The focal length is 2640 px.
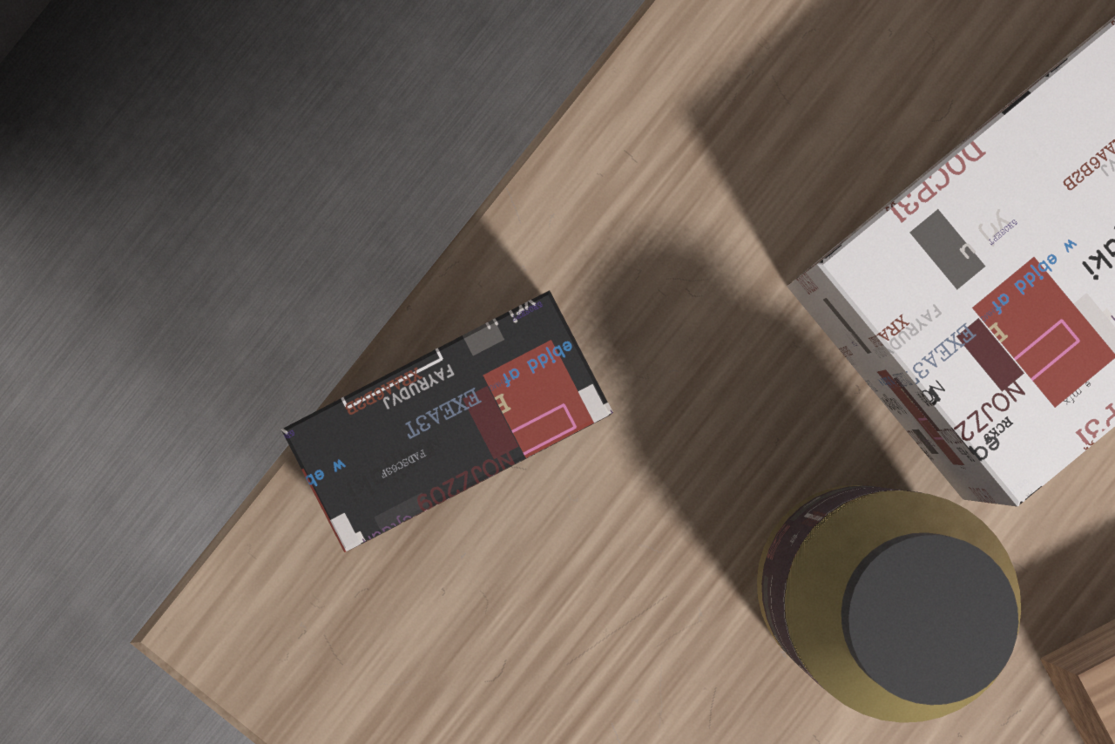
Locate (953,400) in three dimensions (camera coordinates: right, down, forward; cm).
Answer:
(7.8, 0.6, 51.9)

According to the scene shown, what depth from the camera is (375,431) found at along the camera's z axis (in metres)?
0.532

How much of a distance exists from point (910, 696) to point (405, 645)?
15.7cm

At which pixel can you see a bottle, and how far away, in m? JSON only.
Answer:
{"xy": [890, 599], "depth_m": 0.466}

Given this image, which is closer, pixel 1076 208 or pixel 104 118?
pixel 1076 208

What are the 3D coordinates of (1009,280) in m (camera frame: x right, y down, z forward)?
(0.089, -0.018, 0.519)

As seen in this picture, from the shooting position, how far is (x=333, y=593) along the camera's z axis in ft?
1.935

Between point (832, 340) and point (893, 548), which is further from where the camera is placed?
point (832, 340)

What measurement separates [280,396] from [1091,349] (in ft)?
2.985

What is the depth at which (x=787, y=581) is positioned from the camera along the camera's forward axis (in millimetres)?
514

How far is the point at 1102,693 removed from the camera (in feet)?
1.789

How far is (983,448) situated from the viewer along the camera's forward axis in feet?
1.701

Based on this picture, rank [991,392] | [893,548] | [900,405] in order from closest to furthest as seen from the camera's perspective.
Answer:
[893,548] < [991,392] < [900,405]

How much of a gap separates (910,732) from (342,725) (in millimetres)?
127

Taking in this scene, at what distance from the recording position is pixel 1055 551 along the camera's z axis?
59.0 cm

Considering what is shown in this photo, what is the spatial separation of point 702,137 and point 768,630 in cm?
11.1

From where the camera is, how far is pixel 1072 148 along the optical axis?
1.706 feet

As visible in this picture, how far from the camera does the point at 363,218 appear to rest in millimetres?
1396
